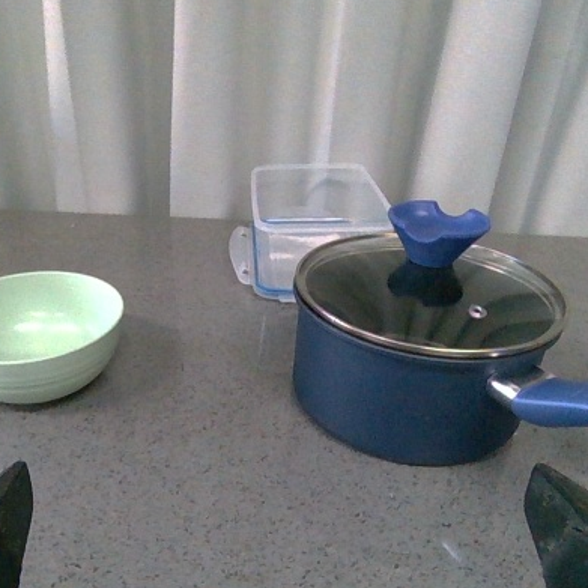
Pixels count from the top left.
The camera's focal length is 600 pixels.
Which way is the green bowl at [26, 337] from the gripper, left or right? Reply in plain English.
Easy: left.
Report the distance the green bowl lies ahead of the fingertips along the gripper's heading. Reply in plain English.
The green bowl: 34 cm.
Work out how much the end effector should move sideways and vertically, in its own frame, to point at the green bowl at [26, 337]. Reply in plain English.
Shift 16 cm to the left and 17 cm down.
